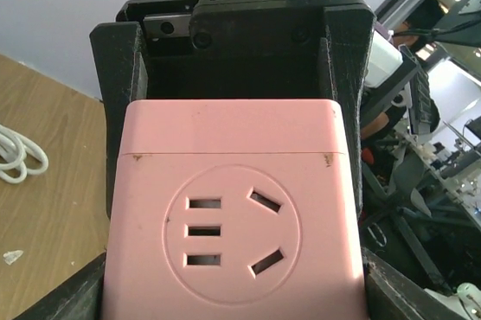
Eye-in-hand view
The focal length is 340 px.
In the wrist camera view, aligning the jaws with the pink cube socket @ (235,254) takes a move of 0.0 cm left and 1.8 cm up.
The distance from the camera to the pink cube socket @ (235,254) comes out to 7.5 cm.
